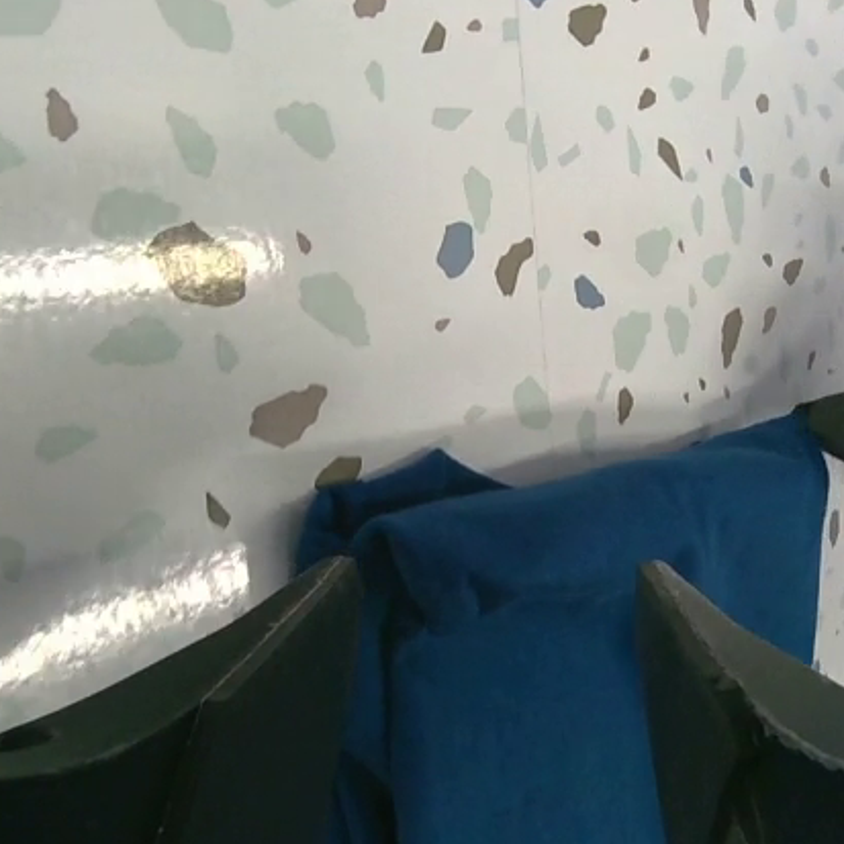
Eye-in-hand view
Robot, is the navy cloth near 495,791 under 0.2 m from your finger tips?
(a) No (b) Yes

b

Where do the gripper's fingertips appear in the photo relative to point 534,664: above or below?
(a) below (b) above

b

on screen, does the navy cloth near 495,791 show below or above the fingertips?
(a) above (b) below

b

